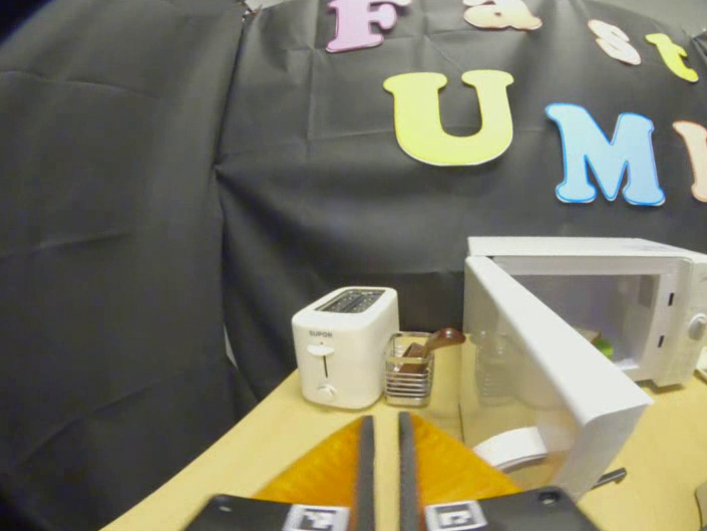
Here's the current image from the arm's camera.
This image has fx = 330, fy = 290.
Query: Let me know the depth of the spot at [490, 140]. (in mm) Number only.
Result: 703
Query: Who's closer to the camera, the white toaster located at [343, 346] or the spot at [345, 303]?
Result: white toaster located at [343, 346]
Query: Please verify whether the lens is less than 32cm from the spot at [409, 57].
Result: No
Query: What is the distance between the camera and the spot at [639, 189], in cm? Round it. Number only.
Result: 61
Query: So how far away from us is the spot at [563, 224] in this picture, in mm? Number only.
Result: 700
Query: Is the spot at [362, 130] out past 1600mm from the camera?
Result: No
